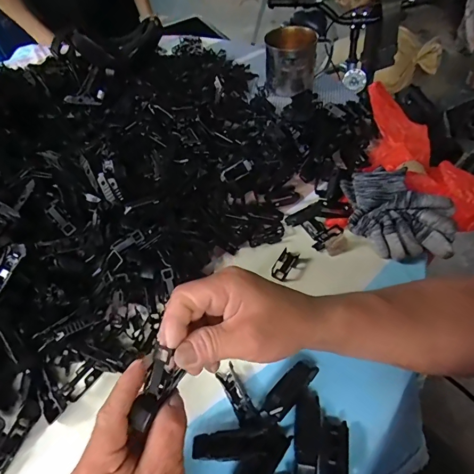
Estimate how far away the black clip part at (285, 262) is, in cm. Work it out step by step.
Edge pixels: (298, 253), (279, 281)
Physical span: about 4.0 cm
Apparent span = sqrt((298 - 279)^2 + (281 - 253)^2) = 34 px
Focal length: about 370 px
Depth = focal length * physical span / apparent span = 370 * 4.0 / 34 = 43.5 cm
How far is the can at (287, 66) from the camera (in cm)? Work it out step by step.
Edge pixels: (290, 25), (290, 97)
Physical span: about 12.9 cm
Apparent span = 97 - 25 = 72 px
Depth = focal length * physical span / apparent span = 370 * 12.9 / 72 = 66.3 cm
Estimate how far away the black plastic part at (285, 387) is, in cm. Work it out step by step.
Edge pixels: (309, 361), (263, 416)
Physical span: about 6.8 cm
Apparent span = sqrt((309 - 263)^2 + (416 - 361)^2) = 72 px
Depth = focal length * physical span / apparent span = 370 * 6.8 / 72 = 34.9 cm
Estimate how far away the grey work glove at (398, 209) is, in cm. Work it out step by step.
Edge pixels: (349, 223), (456, 224)
Physical span: about 12.9 cm
Apparent span = sqrt((456 - 349)^2 + (224 - 223)^2) = 107 px
Depth = focal length * physical span / apparent span = 370 * 12.9 / 107 = 44.6 cm
